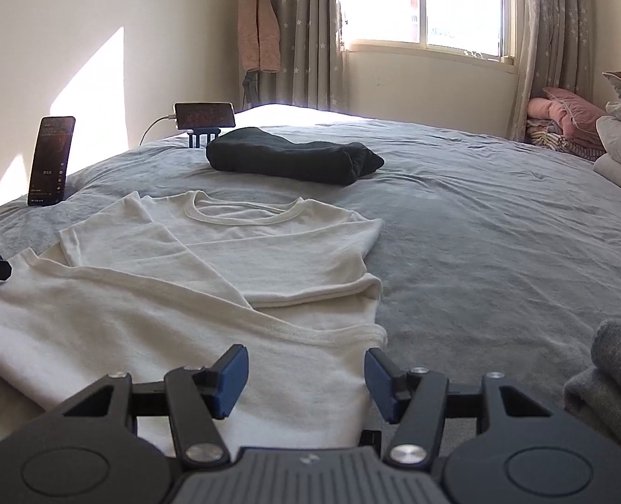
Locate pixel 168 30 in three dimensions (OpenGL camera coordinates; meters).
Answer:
(-0.788, 1.264, -1.551)

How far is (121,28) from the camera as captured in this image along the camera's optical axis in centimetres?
122.0

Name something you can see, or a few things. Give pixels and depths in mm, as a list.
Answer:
- shirt (191, 305): 223 mm

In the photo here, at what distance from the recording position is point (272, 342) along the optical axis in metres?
0.201

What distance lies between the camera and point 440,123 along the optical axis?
2.244m

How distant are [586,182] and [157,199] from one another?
1.080 m

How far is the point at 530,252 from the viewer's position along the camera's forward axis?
34.1 cm

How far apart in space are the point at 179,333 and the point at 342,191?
34.0cm

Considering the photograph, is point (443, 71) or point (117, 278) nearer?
point (117, 278)

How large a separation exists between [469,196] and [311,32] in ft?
7.032

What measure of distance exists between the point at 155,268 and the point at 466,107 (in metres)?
2.471

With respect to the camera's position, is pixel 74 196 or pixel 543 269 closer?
pixel 543 269

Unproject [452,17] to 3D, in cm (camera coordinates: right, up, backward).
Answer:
(105.5, 176.1, -199.8)

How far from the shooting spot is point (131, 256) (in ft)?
0.958

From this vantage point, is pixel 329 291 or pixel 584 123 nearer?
pixel 329 291

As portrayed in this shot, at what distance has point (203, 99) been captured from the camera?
2.072 meters

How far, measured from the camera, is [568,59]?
166.4 cm

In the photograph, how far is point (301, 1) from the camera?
6.439ft
